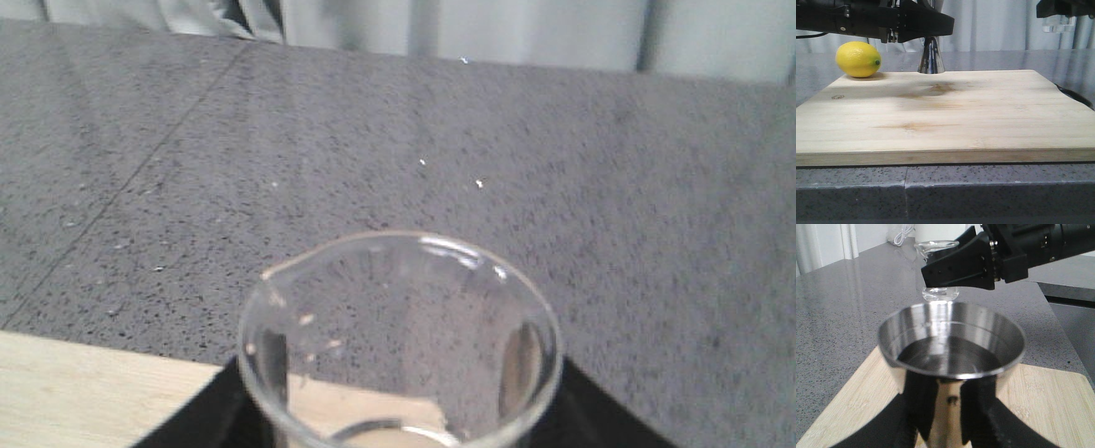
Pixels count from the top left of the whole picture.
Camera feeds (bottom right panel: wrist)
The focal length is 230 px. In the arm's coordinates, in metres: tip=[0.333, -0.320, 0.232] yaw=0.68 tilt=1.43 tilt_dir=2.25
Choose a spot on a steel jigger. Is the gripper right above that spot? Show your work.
Steel jigger: pixel (952, 363)
Spot straight below the gripper: (945, 391)
Gap right in the image ~ 0.002 m
Gap up in the image ~ -0.009 m, ignoring height (the point only appears above the landing spot because of the viewpoint)
Image right, in the arm's axes = (cos(yaw), sin(yaw)) = (cos(0.68), sin(0.68)) = (0.778, 0.629)
Image up, in the arm's axes = (-sin(yaw), cos(yaw)) = (-0.629, 0.778)
Move = gap right * image right + gap up * image up = 0.002 * (0.778, 0.629) + (-0.009) * (-0.629, 0.778) = (0.007, -0.006) m
New position = tip + move = (0.333, -0.320) + (0.007, -0.006) = (0.340, -0.326) m
Length of the move = sqrt(0.007**2 + (-0.006)**2) = 0.009 m
Lined up (within 0.02 m)? 0.009 < 0.02, so yes
